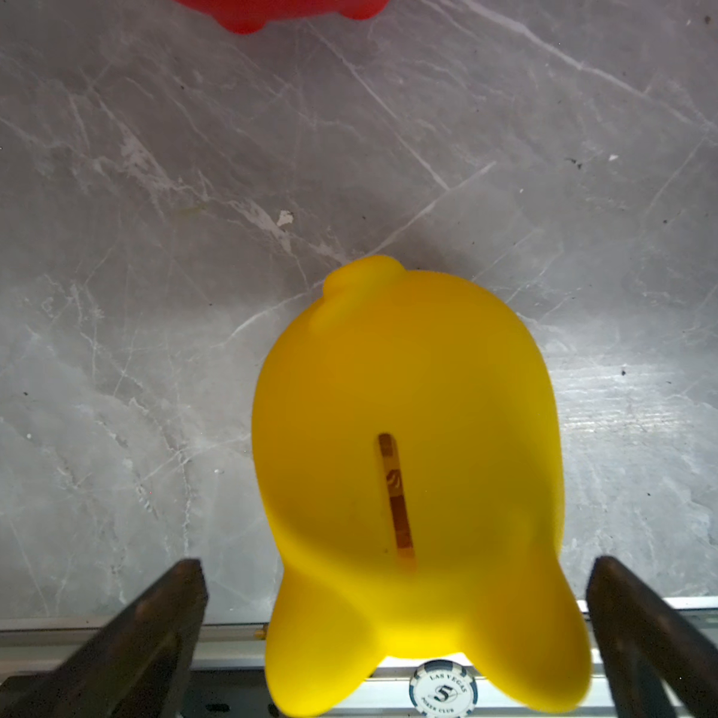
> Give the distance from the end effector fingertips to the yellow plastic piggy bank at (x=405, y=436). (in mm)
About 32 millimeters straight-line.
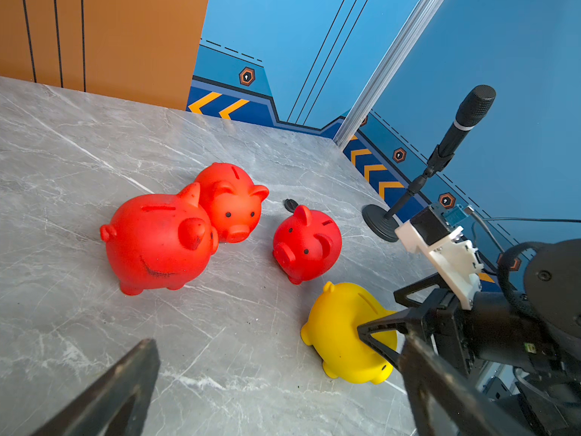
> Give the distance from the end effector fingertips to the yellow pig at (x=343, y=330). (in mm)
About 237 millimeters straight-line.
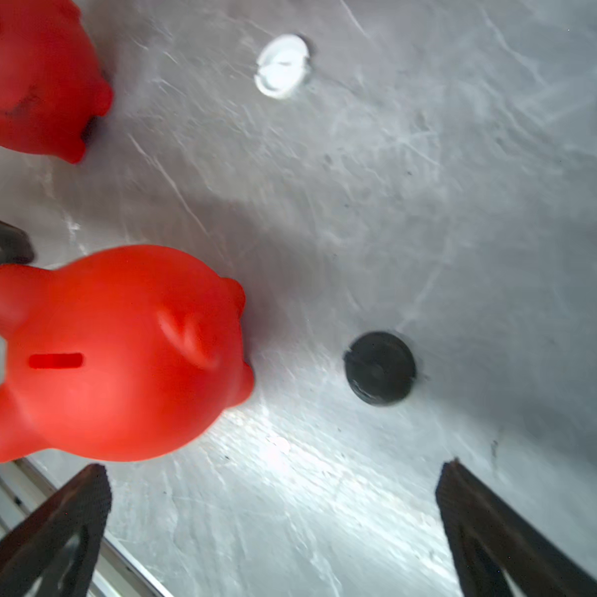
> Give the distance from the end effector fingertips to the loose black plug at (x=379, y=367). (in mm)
About 92 millimeters straight-line.
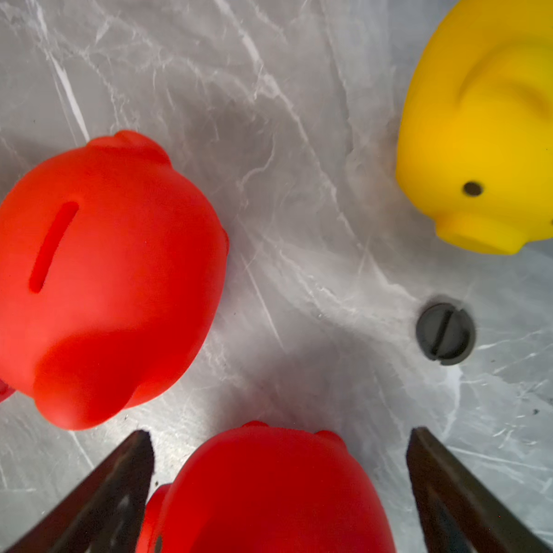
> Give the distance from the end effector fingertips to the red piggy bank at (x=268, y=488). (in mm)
About 43 millimeters straight-line.
